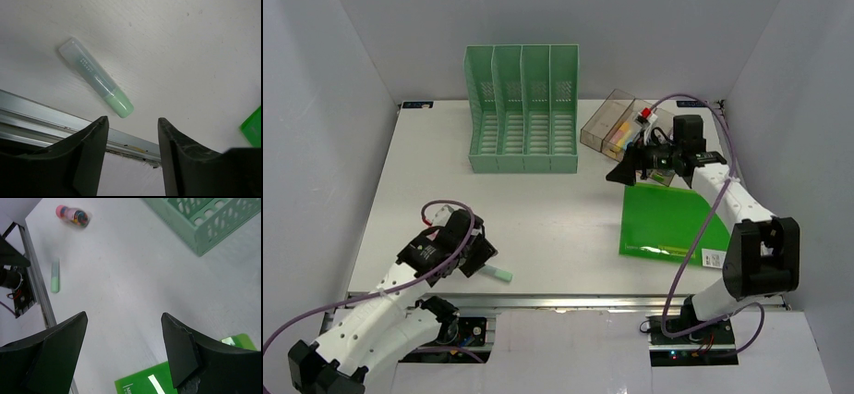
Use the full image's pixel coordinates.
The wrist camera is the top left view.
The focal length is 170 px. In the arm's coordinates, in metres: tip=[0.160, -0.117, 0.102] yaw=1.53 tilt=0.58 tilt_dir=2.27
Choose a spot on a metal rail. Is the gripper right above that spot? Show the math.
Metal rail: pixel (53, 116)
Spot straight below the gripper: (107, 85)
Gap right in the image: about -0.067 m
Gap up in the image: about -0.040 m
Image right, in the arm's axes = (cos(yaw), sin(yaw)) = (cos(1.53), sin(1.53)) = (0.041, 0.999)
Image up, in the arm's axes = (-sin(yaw), cos(yaw)) = (-0.999, 0.041)
Move = gap right * image right + gap up * image up = -0.067 * (0.041, 0.999) + (-0.040) * (-0.999, 0.041) = (0.037, -0.069) m
New position = tip + move = (0.160, -0.117) + (0.037, -0.069) = (0.197, -0.186) m
Distance to move = sqrt(0.037^2 + (-0.069)^2) = 0.078 m
Lined up (within 0.02 m)? 0.078 >= 0.02, so no
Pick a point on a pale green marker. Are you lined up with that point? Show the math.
Pale green marker: pixel (95, 83)
Spot straight below the gripper: (107, 85)
Gap right in the image: about -0.013 m
Gap up in the image: about 0.004 m
Image right, in the arm's axes = (cos(yaw), sin(yaw)) = (cos(1.53), sin(1.53)) = (0.041, 0.999)
Image up, in the arm's axes = (-sin(yaw), cos(yaw)) = (-0.999, 0.041)
Move = gap right * image right + gap up * image up = -0.013 * (0.041, 0.999) + 0.004 * (-0.999, 0.041) = (-0.005, -0.013) m
New position = tip + move = (0.160, -0.117) + (-0.005, -0.013) = (0.155, -0.130) m
Distance to move = sqrt((-0.005)^2 + (-0.013)^2) = 0.014 m
Lined up (within 0.02 m)? 0.014 < 0.02, so yes
